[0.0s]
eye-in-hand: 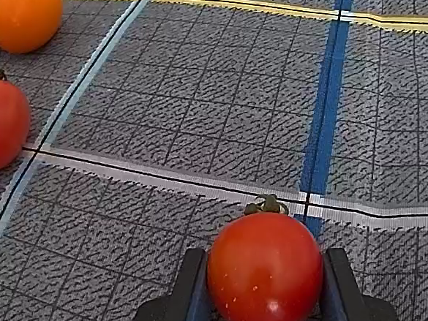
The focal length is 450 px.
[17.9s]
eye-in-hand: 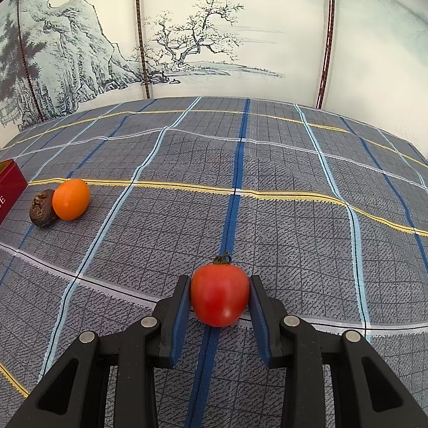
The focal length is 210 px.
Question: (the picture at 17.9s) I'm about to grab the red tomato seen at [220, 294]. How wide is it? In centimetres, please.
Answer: about 3.3cm

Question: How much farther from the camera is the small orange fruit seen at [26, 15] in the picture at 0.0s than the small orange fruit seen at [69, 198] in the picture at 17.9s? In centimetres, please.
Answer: 3.1cm

